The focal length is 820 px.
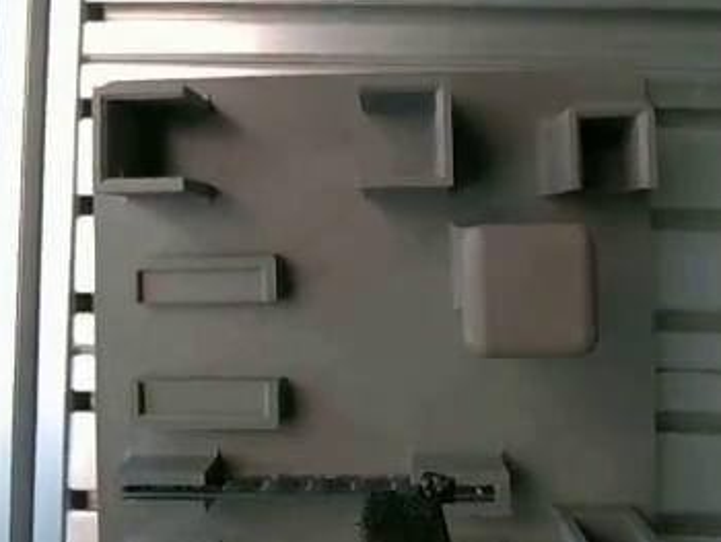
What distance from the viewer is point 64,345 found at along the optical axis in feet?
1.090

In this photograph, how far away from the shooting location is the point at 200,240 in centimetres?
32.0

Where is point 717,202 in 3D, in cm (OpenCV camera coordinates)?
(14.0, -2.7, 31.9)

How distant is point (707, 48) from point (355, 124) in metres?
0.142

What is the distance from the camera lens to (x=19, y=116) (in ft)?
1.077

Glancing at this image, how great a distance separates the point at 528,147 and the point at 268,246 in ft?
0.353

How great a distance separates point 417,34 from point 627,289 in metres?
0.129

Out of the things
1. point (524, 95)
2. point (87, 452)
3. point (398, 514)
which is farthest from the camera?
point (87, 452)

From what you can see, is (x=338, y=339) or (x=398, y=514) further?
(x=338, y=339)

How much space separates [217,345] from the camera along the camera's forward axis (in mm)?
322

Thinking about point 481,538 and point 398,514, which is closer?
point 398,514

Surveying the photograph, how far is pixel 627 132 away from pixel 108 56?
0.205 m

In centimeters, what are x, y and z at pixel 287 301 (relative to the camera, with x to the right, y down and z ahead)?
(-2.8, 1.2, 32.0)

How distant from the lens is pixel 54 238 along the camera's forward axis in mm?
330

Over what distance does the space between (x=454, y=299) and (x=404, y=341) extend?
2.5 centimetres

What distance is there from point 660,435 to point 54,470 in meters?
0.241

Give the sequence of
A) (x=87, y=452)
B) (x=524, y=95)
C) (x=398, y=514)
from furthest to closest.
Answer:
(x=87, y=452) > (x=524, y=95) > (x=398, y=514)

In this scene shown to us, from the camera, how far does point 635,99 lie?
0.312 m

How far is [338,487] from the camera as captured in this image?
0.315 meters

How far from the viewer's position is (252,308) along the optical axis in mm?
321

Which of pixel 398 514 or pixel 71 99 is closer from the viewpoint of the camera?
pixel 398 514

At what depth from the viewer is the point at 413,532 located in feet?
0.492

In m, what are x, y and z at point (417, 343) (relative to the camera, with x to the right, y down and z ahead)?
(0.022, 0.028, 0.320)
